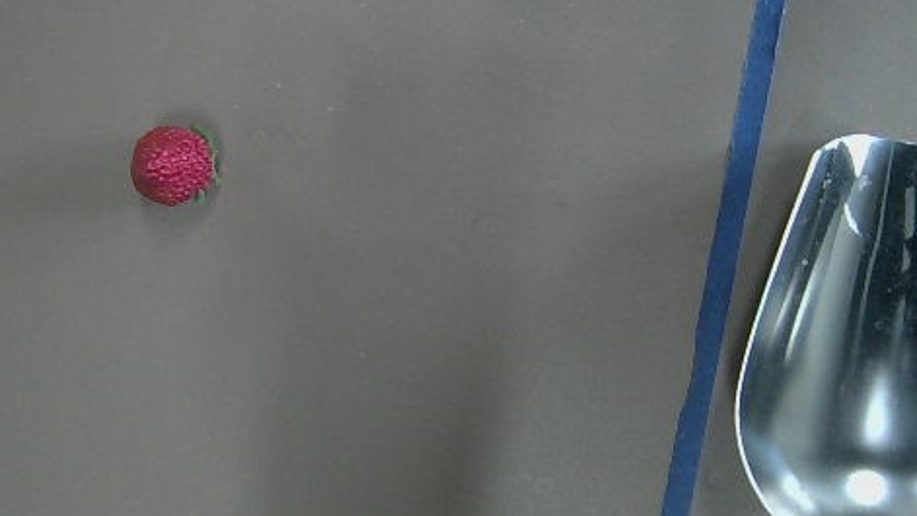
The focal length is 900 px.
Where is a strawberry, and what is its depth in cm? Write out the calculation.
Pixel: (176, 166)
Endpoints: (131, 165), (217, 165)
Size in pixels = 217 − 131 = 86 px
Physical size ≈ 3.2 cm
Distance from the camera = focal length × physical size / size in pixels = 900 × 3.2 / 86 = 33.5 cm
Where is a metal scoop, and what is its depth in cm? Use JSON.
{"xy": [886, 367], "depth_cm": 30.2}
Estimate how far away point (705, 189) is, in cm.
33.5
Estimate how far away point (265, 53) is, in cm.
36.1
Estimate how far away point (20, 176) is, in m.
0.376
